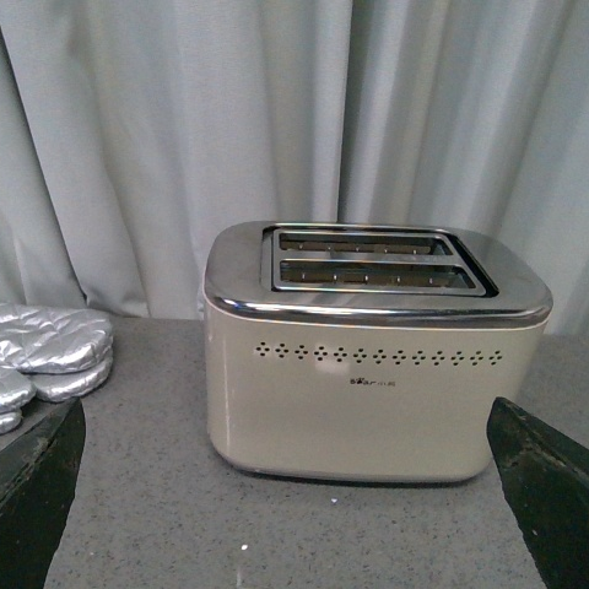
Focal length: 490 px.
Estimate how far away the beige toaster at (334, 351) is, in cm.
35.0
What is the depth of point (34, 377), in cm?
50.2
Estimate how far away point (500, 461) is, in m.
0.10
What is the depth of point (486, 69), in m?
0.48
